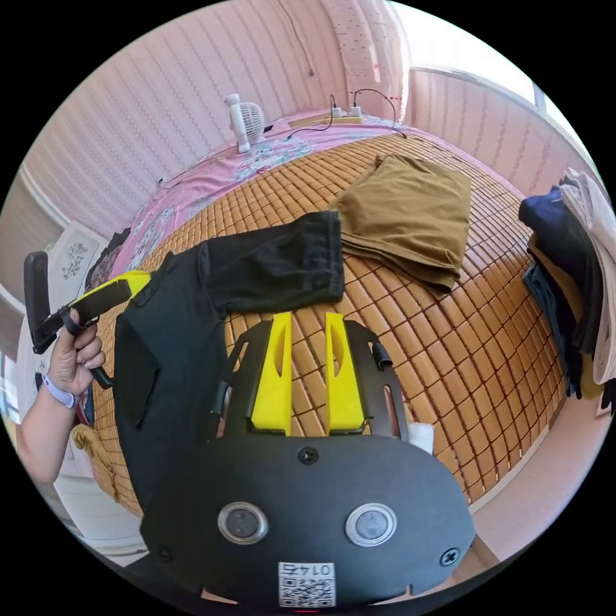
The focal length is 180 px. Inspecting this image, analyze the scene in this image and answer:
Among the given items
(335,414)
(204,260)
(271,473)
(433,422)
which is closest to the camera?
(271,473)

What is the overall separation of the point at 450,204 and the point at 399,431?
0.333m

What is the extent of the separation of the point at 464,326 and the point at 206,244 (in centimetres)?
46.6

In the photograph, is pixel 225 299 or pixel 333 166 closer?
pixel 225 299

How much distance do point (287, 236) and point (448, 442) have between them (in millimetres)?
357

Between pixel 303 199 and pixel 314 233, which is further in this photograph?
pixel 303 199

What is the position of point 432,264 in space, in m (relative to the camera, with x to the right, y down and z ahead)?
(0.141, -0.058, 0.177)

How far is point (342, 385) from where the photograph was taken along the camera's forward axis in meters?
0.070

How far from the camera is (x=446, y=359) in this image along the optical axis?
16.3 cm

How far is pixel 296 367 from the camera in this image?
0.663 ft

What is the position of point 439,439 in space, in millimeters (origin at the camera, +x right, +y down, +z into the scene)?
(137, 132, 134)

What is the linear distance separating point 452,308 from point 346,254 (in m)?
0.157

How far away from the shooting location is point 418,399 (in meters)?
0.158

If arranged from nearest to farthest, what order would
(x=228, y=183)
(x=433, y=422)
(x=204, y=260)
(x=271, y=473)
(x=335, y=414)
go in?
(x=271, y=473) → (x=335, y=414) → (x=433, y=422) → (x=204, y=260) → (x=228, y=183)

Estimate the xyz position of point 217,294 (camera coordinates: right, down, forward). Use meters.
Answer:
(-0.152, -0.033, 0.277)

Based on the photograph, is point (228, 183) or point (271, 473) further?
point (228, 183)

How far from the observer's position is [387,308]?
0.658 feet

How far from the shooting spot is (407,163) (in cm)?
27.1

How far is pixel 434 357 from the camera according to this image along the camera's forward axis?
16.8cm

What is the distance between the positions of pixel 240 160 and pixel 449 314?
85.0 cm

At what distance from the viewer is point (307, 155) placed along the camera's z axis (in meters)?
0.413

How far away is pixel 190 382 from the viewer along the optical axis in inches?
9.21

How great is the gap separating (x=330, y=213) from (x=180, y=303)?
31.9cm
